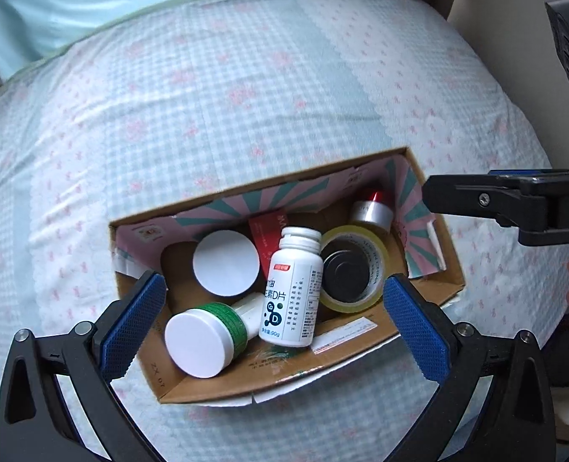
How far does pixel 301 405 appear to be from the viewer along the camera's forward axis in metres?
0.266

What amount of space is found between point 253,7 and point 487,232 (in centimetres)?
63.3

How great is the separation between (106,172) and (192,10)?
400mm

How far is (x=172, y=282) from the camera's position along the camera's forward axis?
28.1cm

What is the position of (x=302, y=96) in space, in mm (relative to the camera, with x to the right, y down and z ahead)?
(29, -200, 350)

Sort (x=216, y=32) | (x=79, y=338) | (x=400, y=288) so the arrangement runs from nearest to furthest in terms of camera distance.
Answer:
(x=79, y=338)
(x=400, y=288)
(x=216, y=32)

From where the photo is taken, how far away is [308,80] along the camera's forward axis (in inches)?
14.11

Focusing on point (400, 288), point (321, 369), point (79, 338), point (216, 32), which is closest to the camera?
point (79, 338)

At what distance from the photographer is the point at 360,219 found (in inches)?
10.99

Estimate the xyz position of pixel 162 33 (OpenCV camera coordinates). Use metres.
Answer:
(-0.243, -0.385, 0.359)

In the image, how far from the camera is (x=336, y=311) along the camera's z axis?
0.262 meters

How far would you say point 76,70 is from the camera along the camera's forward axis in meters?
0.331

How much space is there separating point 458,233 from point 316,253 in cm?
25.9

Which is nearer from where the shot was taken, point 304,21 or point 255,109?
point 255,109

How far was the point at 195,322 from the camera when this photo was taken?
21.4 cm

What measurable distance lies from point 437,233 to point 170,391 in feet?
0.995

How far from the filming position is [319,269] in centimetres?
22.9

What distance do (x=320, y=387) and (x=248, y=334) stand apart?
0.382ft

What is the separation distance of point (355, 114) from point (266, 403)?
0.416 metres

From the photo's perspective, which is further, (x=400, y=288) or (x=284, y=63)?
(x=284, y=63)

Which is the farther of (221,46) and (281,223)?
(221,46)

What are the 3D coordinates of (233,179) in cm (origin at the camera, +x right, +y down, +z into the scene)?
(-6.5, -6.5, 32.0)

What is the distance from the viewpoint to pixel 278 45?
373 millimetres
